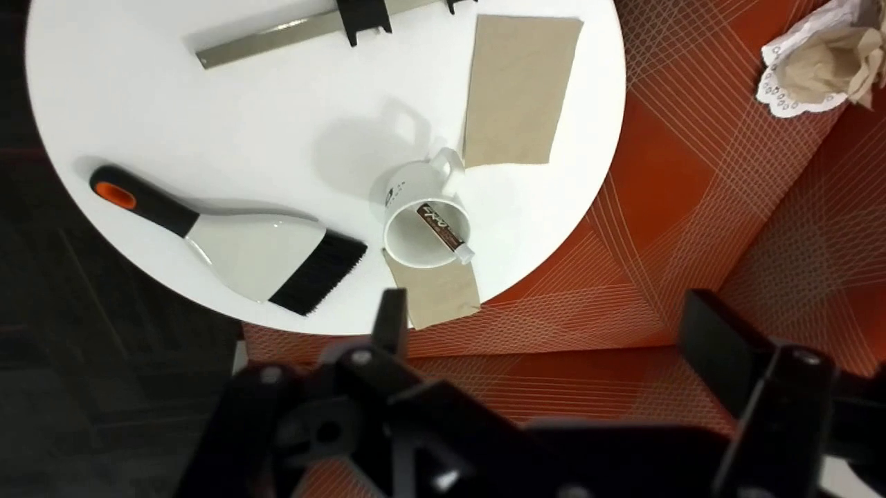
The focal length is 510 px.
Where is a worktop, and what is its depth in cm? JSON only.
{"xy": [256, 131], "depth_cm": 51.8}
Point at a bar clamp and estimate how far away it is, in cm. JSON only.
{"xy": [315, 28], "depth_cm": 45.6}
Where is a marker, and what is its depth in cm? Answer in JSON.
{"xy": [441, 226], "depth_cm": 54.7}
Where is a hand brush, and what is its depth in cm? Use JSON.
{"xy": [256, 248], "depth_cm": 58.9}
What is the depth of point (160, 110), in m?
0.483
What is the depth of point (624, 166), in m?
1.002
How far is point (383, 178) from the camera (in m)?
0.583
